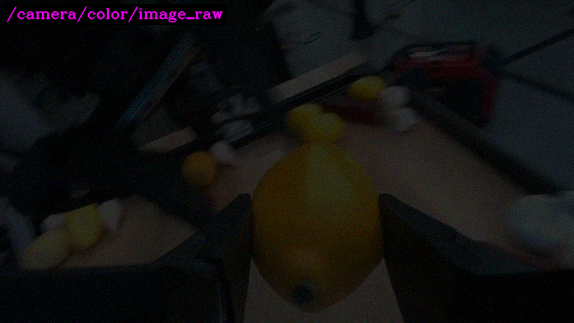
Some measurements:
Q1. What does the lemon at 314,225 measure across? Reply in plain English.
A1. From the image, the width of the lemon at 314,225 is estimated at 5.4 cm.

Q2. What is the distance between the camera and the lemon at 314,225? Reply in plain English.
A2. The distance from the camera to the lemon at 314,225 comes out to 9.2 cm.

